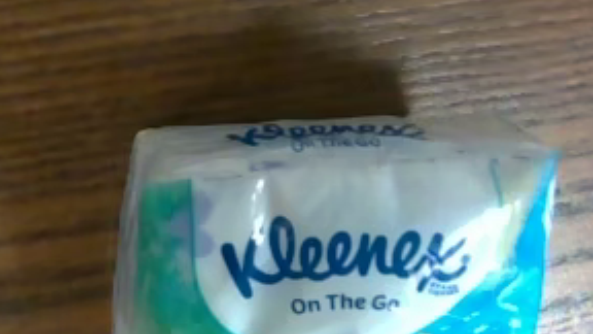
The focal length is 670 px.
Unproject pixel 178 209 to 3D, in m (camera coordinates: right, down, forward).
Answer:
(-0.015, 0.005, 0.082)

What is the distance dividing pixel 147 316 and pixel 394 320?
0.104 ft

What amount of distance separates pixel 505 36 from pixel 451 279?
1.87 inches

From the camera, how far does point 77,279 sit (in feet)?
0.32

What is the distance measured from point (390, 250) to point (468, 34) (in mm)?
45

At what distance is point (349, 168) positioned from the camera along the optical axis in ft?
0.28

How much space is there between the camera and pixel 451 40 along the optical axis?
0.11m

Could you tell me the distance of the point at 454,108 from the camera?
0.384ft

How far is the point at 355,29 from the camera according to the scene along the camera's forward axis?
10.7 centimetres

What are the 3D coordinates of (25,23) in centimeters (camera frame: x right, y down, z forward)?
(-3.7, -2.0, 8.7)

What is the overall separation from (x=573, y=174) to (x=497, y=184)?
0.05 metres

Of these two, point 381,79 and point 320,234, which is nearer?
point 320,234

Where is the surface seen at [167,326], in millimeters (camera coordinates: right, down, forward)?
(-17, 21, 84)

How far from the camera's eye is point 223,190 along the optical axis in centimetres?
8.2

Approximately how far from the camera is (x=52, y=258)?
0.10 m

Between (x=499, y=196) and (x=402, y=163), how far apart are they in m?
0.01

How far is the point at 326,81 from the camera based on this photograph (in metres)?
0.11

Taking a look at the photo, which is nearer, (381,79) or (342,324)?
(342,324)

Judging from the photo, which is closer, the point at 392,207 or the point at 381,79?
the point at 392,207

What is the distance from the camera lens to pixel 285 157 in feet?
0.28
